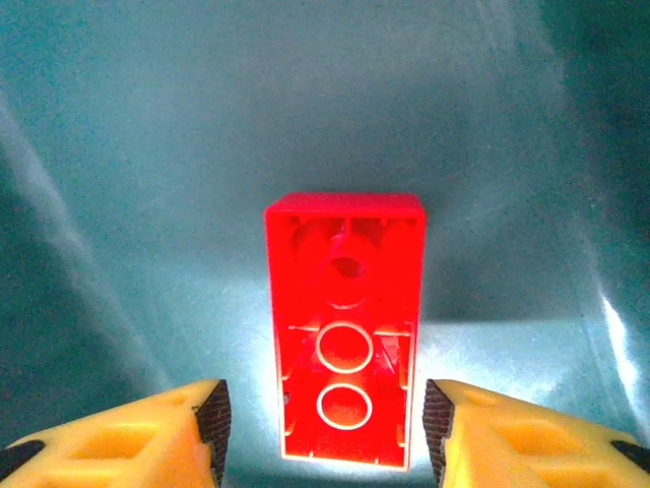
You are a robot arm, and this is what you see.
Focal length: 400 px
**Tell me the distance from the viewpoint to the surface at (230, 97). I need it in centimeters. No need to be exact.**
10

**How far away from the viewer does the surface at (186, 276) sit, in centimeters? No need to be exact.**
12

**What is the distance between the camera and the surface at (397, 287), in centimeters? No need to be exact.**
9

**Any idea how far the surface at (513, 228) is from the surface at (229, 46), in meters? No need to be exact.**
0.08

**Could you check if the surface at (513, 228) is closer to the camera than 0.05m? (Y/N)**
N

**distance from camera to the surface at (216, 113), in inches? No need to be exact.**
4

